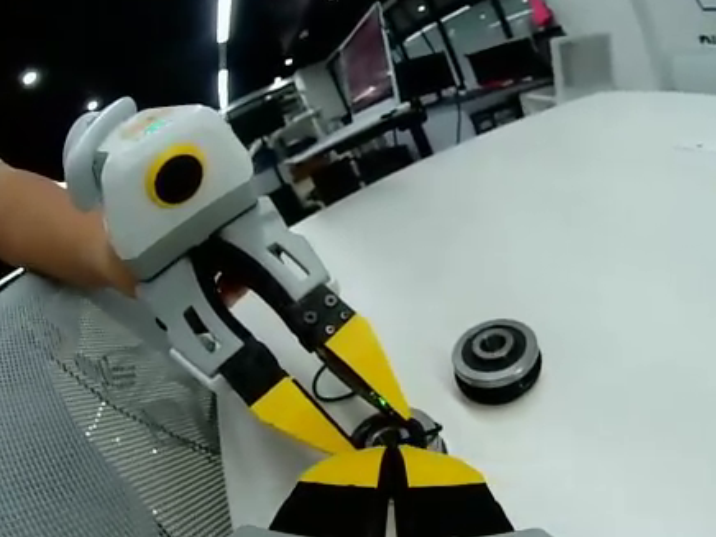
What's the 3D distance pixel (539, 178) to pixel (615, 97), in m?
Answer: 0.674
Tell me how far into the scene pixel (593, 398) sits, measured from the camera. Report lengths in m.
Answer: 0.117
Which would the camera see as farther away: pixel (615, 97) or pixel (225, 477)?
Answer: pixel (615, 97)
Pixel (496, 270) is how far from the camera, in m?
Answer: 0.233
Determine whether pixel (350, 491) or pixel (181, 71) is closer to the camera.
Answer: pixel (350, 491)
